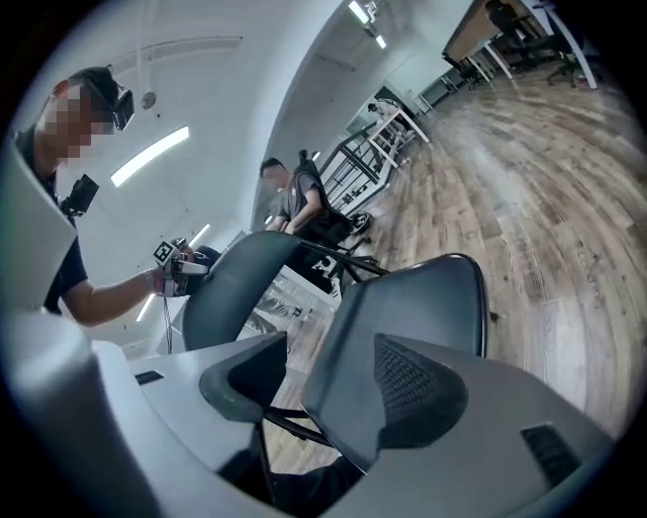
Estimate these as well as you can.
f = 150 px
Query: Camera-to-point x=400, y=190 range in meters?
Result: ~1.66 m.
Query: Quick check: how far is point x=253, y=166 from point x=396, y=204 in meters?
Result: ~3.24 m.
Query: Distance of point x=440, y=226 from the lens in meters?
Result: ~0.83 m.
